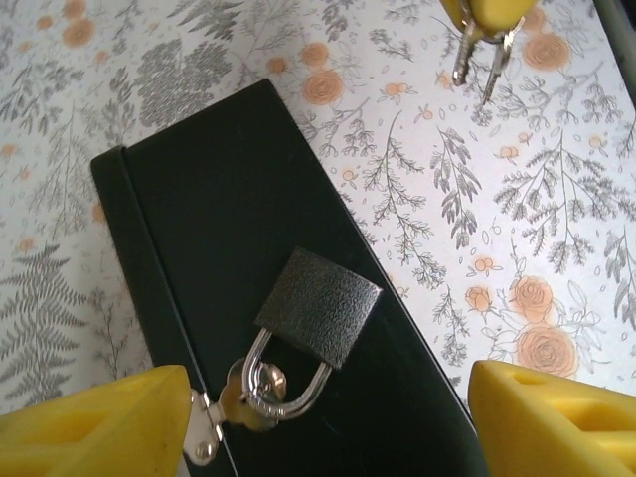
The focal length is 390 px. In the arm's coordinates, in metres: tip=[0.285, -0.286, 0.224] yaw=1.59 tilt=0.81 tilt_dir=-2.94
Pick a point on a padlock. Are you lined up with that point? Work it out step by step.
Padlock: pixel (317, 317)
Where the gripper would land if lowered vertically: (346, 379)
Error right in the image ~ -0.007 m
Error up in the image ~ 0.018 m
Image right, in the arm's axes = (cos(yaw), sin(yaw)) = (cos(1.59), sin(1.59)) = (-0.019, 1.000)
Image up, in the arm's axes = (-sin(yaw), cos(yaw)) = (-1.000, -0.019)
Move = error right * image right + error up * image up = -0.007 * (-0.019, 1.000) + 0.018 * (-1.000, -0.019) = (-0.018, -0.007) m
New position = tip + move = (0.285, -0.286) + (-0.018, -0.007) = (0.267, -0.293) m
Distance to move = sqrt((-0.018)**2 + (-0.007)**2) = 0.019 m
Lined up (within 0.02 m)? 0.019 < 0.02, so yes
